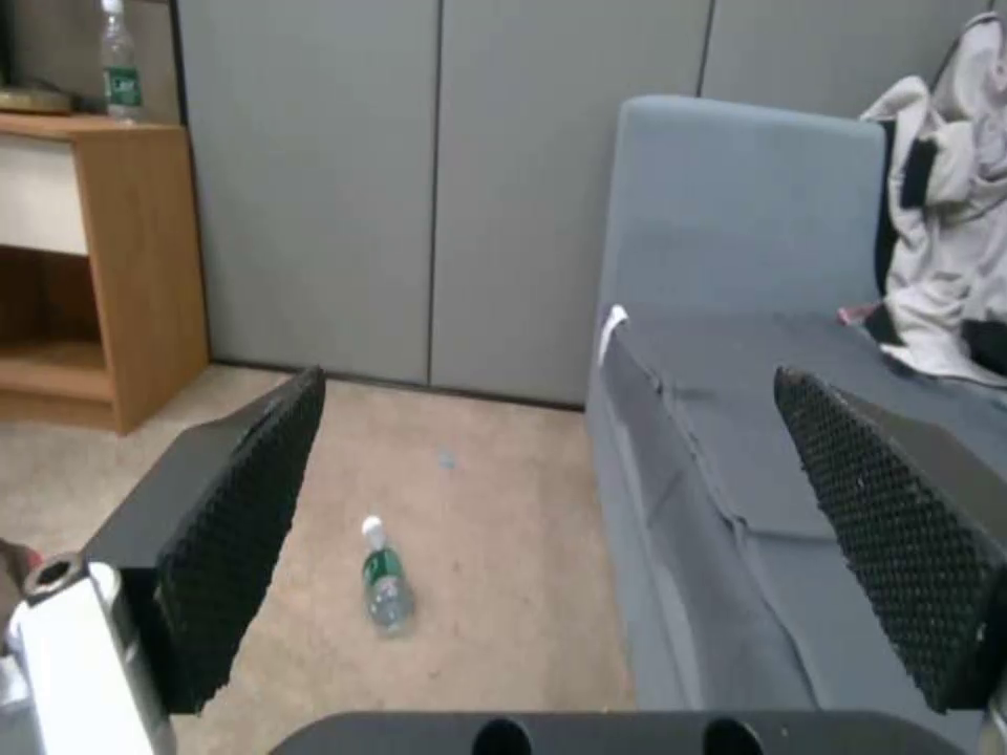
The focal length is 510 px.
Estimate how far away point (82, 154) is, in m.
0.891
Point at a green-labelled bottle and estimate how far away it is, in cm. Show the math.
Pixel: (385, 577)
Edge pixels: (368, 515), (397, 631)
Span in the image = √((397 - 368)² + (631 - 515)²) = 120 px
Real span ≈ 17.8 cm
Distance = focal length × real span / span in the image = 510 × 17.8 / 120 = 75.7 cm
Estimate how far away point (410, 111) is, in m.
1.136
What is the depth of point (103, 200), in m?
0.942
